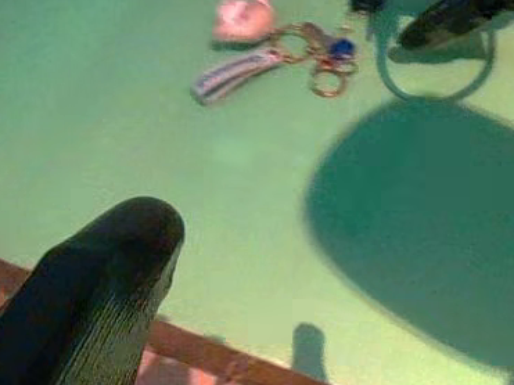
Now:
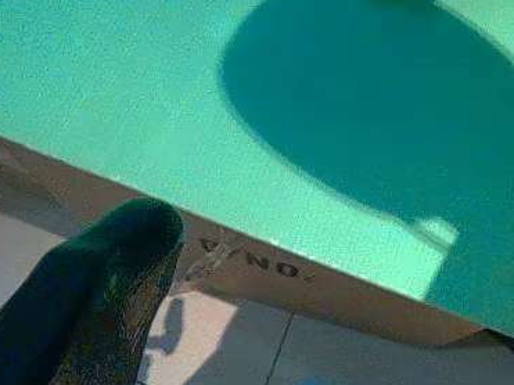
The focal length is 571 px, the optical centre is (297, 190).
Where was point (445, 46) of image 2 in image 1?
[443, 152]
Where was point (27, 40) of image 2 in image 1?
[46, 171]
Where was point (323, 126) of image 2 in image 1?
[325, 240]
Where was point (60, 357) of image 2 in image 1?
on the gripper
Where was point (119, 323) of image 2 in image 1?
on the gripper
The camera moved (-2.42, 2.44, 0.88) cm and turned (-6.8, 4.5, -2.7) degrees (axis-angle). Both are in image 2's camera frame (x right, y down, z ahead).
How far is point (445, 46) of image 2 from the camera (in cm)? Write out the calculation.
Match in image 1: (443, 152)
Lens distortion: small
Corrected for the turn = (443, 152) rotated by (6.8, -4.5, 2.7) degrees = (401, 90)
Disparity in x = 401 − 445 = -44 px
Pixels from centre = 401 − 297 = 104 px
Depth = (focal length × move right − pixels from centre × move ahead) ÷ disparity = (571 × (-2.42) − 104 × 0.88) ÷ (-44) = (-1381.82 − 91.52) ÷ (-44) = -1473.34 ÷ (-44) = 33.5 cm
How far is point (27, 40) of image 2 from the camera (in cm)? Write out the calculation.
Match in image 1: (46, 171)
Lens distortion: small
Corrected for the turn = (46, 171) rotated by (6.8, -4.5, 2.7) degrees = (-10, 87)
Disparity in y = 87 − 40 = 47 px
Pixels from centre = 87 − 190 = -103 px
Depth = (focal length × move down − pixels from centre × move ahead) ÷ disparity = (571 × 2.44 − (-103) × 0.88) ÷ 47 = (1393.24 − (-90.64)) ÷ 47 = 1483.88 ÷ 47 = 31.6 cm
